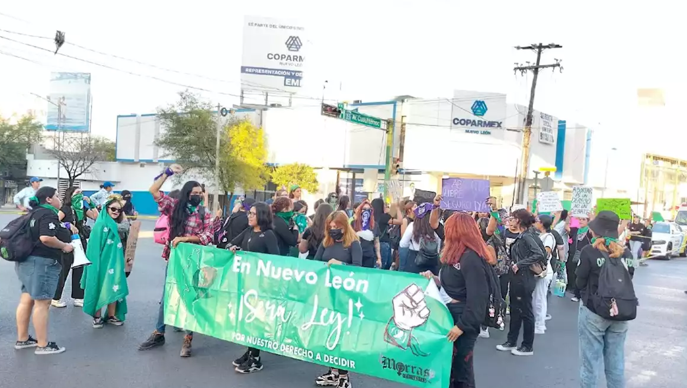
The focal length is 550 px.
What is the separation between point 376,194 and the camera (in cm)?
1780

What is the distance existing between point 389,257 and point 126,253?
5311mm

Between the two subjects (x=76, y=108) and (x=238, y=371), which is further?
(x=76, y=108)

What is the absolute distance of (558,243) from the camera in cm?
921

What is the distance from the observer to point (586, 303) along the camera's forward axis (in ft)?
16.0

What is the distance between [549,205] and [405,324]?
8745mm

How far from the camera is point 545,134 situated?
39.3 m

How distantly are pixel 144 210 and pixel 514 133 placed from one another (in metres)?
32.3

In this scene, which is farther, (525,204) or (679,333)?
(525,204)

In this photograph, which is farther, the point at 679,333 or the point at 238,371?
the point at 679,333

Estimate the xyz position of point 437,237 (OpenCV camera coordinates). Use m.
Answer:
(1.33, 0.62, 7.74)

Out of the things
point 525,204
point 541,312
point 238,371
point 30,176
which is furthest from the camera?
point 30,176

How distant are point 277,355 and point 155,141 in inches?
1470

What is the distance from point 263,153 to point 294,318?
3474cm

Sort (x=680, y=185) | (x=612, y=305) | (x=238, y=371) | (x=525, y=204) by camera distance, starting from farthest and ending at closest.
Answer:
(x=680, y=185) > (x=525, y=204) > (x=238, y=371) > (x=612, y=305)

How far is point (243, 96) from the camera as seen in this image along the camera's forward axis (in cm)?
4386

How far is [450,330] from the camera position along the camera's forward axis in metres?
4.28

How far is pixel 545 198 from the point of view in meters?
12.5

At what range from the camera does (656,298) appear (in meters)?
12.7

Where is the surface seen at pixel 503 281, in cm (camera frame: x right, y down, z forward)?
(230, 127, 794)

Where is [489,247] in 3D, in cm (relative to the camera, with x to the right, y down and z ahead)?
(131, 48, 495)

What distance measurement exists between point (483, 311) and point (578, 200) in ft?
28.6

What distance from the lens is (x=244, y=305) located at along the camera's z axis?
569 cm
